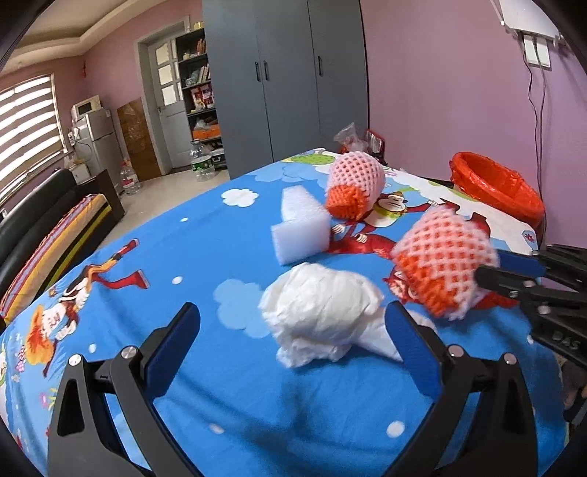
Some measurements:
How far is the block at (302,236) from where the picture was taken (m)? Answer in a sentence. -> The block at (302,236) appears at a camera distance of 0.233 m.
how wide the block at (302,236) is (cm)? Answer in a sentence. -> To grasp the block at (302,236), the gripper must open about 6.3 cm.
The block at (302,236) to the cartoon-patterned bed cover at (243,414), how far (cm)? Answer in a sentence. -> The distance separating the block at (302,236) and the cartoon-patterned bed cover at (243,414) is roughly 17.6 cm.
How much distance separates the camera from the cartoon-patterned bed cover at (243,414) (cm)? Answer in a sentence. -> The cartoon-patterned bed cover at (243,414) is at a depth of 12.7 cm.
